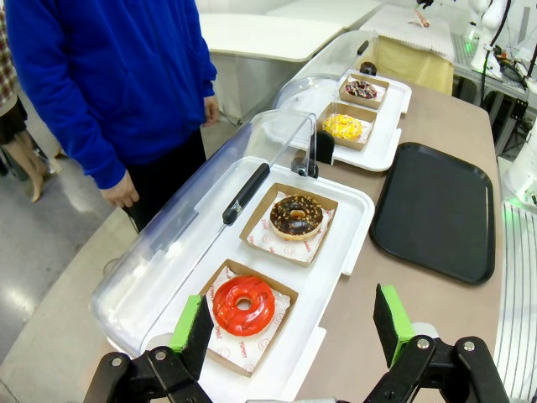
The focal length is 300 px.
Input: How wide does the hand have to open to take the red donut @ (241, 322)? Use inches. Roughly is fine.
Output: ~3 in
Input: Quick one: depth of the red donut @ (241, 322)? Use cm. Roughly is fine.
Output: ~40 cm
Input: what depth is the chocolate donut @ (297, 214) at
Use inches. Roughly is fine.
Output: ~21 in
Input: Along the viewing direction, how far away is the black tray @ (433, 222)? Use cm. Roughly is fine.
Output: ~55 cm
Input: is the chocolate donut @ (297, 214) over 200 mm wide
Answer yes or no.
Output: No
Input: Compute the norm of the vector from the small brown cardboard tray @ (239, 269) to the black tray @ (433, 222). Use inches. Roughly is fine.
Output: ~15 in
